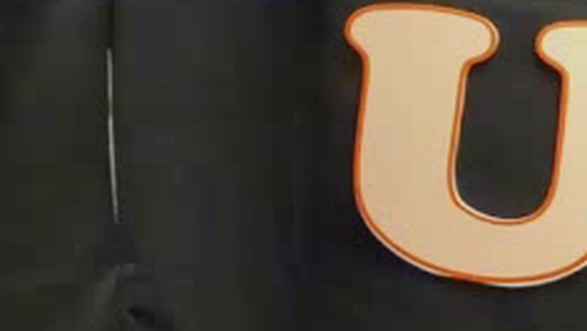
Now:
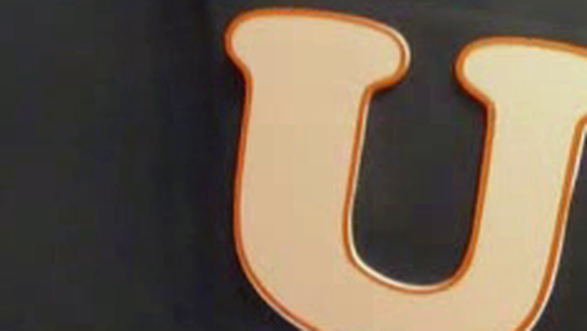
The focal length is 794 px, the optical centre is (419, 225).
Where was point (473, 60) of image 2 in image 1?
[548, 39]
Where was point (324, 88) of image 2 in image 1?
[429, 64]
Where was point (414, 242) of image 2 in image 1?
[505, 183]
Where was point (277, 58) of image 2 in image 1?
[389, 42]
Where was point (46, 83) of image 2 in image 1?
[186, 67]
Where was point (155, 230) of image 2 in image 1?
[286, 186]
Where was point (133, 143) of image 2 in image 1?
[265, 115]
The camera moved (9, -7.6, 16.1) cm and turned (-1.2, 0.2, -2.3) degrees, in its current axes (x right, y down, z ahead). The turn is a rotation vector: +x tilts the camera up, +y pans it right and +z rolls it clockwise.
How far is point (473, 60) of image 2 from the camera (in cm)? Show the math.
In image 1: (548, 39)
Lens distortion: too large to triangulate
Estimated depth ≈ 57.8 cm
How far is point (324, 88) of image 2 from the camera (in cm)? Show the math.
In image 1: (429, 64)
Lens distortion: too large to triangulate
Estimated depth ≈ 60.7 cm
